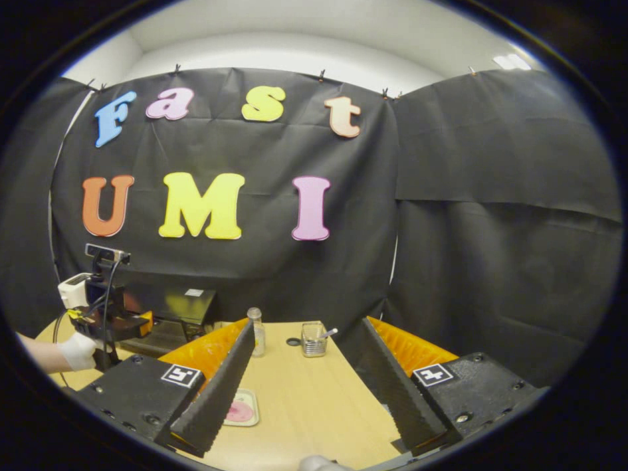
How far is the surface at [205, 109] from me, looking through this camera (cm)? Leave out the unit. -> 71.8
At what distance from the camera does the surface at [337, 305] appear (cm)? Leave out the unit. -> 96.5
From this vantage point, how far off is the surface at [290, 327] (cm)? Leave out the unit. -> 73.9
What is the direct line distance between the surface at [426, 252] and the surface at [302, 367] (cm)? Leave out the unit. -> 70.9
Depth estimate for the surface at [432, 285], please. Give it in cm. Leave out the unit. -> 76.7
